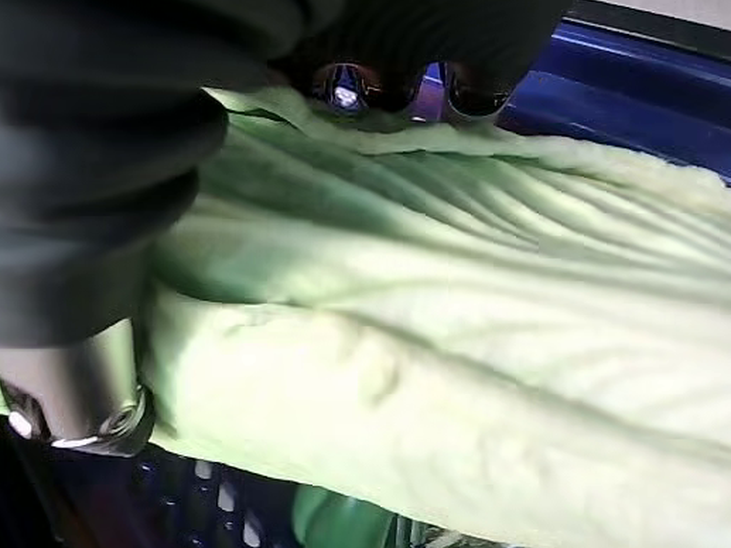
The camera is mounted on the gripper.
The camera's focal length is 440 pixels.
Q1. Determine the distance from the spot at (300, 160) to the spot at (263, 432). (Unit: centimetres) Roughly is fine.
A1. Close to 6 cm.

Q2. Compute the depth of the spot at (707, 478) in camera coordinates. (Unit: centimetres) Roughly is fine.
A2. It's 9 cm away.

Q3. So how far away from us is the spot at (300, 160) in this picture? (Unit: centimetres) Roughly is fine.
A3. 9 cm from the camera.

